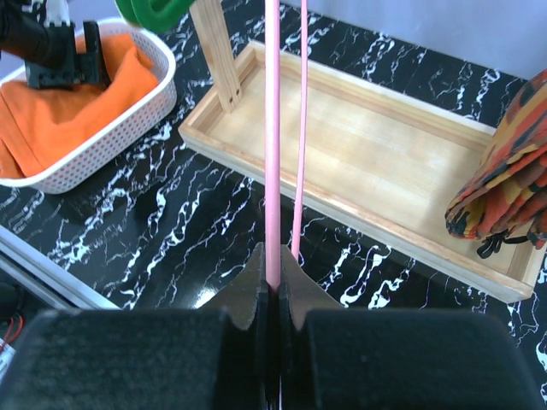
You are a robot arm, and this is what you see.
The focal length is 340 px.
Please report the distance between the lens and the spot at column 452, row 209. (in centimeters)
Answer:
Maybe 37.7 centimeters.
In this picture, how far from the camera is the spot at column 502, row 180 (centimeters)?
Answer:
Depth: 28.6 centimeters.
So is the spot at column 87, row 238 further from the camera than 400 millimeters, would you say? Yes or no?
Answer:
yes
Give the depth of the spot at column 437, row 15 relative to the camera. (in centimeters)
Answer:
Close to 60.1 centimeters.
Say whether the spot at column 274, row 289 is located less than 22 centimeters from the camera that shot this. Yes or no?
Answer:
yes
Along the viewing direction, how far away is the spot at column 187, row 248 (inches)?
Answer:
Close to 20.9 inches.
